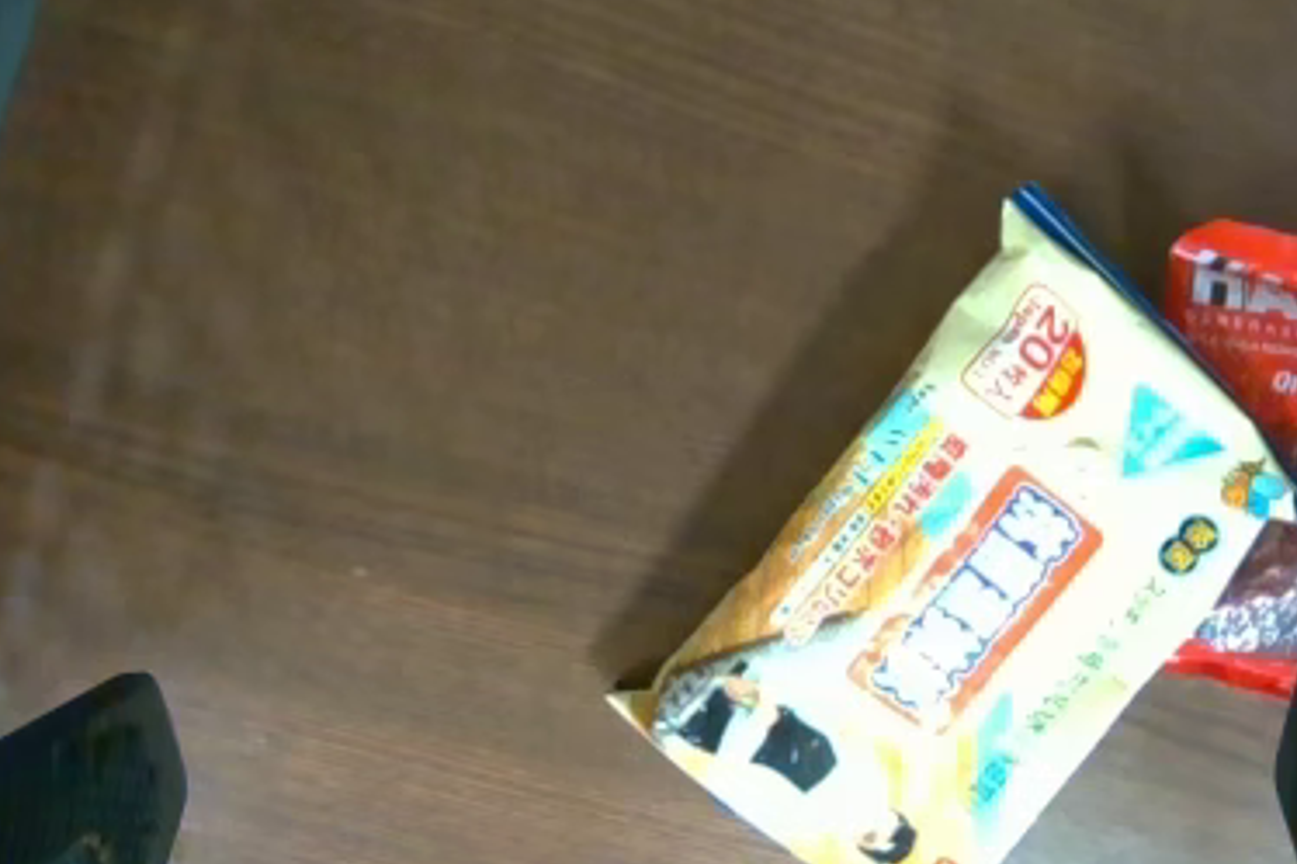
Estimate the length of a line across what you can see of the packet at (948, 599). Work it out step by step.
Actual size ≈ 19.8 cm
Edges: (761, 825), (1171, 331)
Size in the image = √((1171 − 761)² + (825 − 331)²) = 642 px
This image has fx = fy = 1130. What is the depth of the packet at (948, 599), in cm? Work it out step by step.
Depth = focal length × actual size / size in the image = 1130 × 19.8 / 642 = 34.9 cm
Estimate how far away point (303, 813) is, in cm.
36.8
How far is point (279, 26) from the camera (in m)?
0.360
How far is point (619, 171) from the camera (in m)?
0.371
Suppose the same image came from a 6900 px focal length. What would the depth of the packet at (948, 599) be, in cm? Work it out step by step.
Depth = focal length × actual size / size in the image = 6900 × 19.8 / 642 = 212.8 cm
